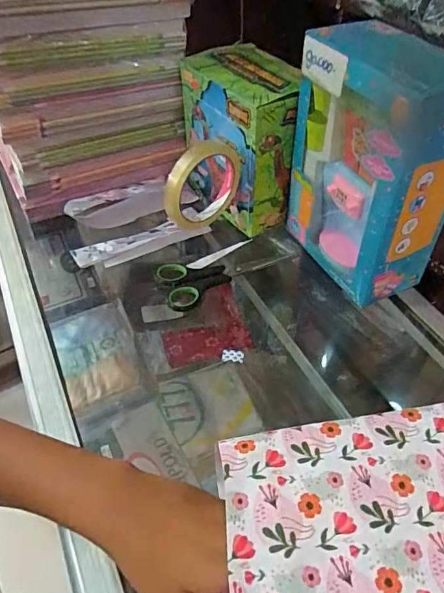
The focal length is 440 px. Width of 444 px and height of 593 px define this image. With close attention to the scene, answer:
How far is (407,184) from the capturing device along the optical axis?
0.34 m

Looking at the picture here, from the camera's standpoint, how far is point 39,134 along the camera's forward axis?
48.5cm

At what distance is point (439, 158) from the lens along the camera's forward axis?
1.100 ft

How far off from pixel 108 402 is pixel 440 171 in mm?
436

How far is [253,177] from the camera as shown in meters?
0.47

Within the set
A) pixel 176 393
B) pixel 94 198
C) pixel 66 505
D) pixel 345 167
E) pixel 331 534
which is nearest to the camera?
pixel 331 534

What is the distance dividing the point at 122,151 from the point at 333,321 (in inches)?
24.10

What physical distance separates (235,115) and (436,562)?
401 millimetres

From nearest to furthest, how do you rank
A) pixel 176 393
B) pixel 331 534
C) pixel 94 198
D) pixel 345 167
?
pixel 331 534
pixel 345 167
pixel 94 198
pixel 176 393

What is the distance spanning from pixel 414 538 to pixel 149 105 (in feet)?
1.61

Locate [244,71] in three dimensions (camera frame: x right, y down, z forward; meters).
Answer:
(0.024, -0.234, 0.459)

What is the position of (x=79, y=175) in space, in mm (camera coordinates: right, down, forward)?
(-164, -140, 528)

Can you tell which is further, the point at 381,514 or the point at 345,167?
the point at 345,167

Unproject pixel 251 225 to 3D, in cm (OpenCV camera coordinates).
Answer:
(3.6, -8.3, 51.5)

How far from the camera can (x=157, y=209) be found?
54.8 centimetres

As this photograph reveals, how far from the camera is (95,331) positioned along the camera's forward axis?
0.61 meters

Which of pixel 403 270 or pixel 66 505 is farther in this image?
pixel 403 270

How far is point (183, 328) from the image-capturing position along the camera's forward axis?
70.9cm

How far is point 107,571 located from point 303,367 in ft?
1.42

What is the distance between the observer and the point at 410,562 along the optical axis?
0.23 metres

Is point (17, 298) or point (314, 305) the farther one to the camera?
point (314, 305)

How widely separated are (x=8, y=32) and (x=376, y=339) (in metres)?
0.80

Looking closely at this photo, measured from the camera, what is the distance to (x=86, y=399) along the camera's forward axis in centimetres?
55.4
